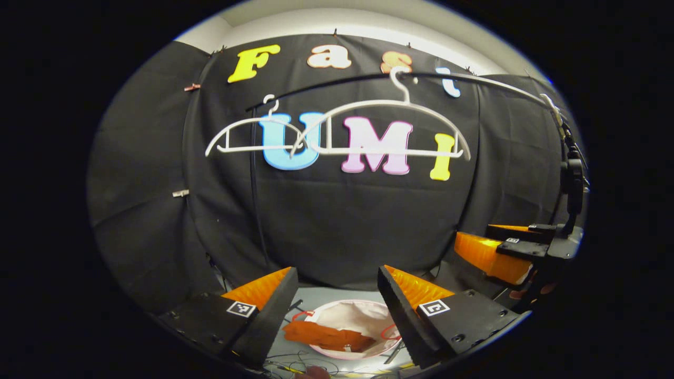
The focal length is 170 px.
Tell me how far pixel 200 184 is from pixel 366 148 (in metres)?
0.92

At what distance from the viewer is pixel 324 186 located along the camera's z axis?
807 mm

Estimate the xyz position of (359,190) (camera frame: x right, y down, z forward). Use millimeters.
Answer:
(112, -14, 824)

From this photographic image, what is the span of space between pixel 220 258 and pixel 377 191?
1.09 metres

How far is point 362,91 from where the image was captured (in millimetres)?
710

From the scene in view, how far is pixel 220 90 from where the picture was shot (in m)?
0.60

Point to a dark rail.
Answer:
[474,78]

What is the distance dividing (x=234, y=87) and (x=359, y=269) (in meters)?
1.45

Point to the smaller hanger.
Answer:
(253, 134)

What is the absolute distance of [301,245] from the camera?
2.914 ft

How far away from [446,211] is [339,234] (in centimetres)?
69.0

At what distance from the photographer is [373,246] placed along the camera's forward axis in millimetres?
914

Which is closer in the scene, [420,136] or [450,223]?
[420,136]

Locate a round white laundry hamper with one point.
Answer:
[363,318]

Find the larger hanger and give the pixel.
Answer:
[387,129]

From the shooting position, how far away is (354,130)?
747mm

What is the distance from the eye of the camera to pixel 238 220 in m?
0.82

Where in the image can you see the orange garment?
(321, 337)

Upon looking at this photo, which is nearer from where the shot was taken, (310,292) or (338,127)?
(338,127)

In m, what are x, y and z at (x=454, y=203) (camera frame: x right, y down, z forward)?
(0.757, 0.079, 0.893)

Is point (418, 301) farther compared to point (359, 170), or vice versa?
point (359, 170)

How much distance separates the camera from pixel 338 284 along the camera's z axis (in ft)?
3.29
